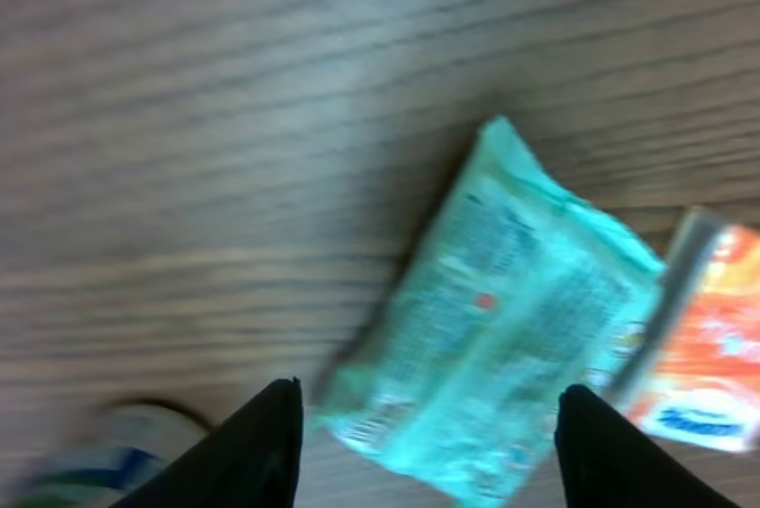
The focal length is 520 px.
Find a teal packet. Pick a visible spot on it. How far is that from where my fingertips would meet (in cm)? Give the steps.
Where the fingertips would meet: at (433, 409), depth ≈ 9.5 cm
Teal packet: at (525, 300), depth ≈ 15.7 cm
Forward = object depth − fingertip depth = 15.7 − 9.5 = 6.2 cm
Right of the fingertips ≈ 2.8 cm
Down from the fingertips ≈ -1.0 cm
Total distance = √(forward² + right² + down²) = √(6.2² + 2.8² + (-1.0)²) = 6.9 cm
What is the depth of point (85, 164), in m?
0.170
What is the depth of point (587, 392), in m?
0.086
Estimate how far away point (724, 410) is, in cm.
16.9
